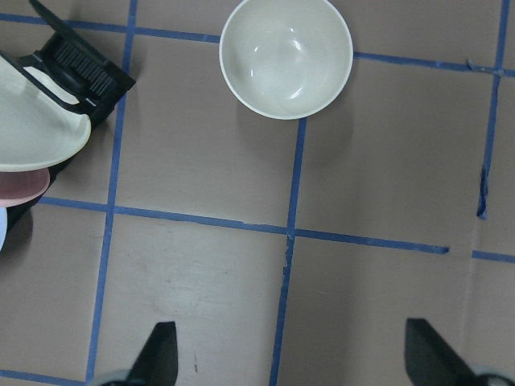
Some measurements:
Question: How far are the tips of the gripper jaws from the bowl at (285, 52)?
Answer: The gap from the gripper tips to the bowl at (285, 52) is around 40.0 centimetres.

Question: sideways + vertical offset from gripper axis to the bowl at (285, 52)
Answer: The in-plane displacement from the gripper axis to the bowl at (285, 52) amounts to 1.8 centimetres to the right and 20.2 centimetres up.

